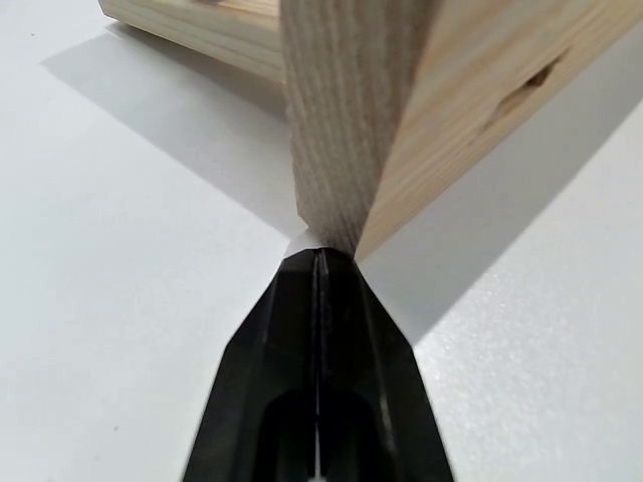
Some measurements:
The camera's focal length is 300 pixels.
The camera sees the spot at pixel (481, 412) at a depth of 3 in.
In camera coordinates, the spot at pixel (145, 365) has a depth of 3 in.
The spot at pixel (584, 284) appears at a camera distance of 4 in.
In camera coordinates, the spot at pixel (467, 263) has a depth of 4 in.
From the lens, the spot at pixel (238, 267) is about 4 in away.
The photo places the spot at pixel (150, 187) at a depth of 5 in.
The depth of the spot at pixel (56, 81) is 7 in.
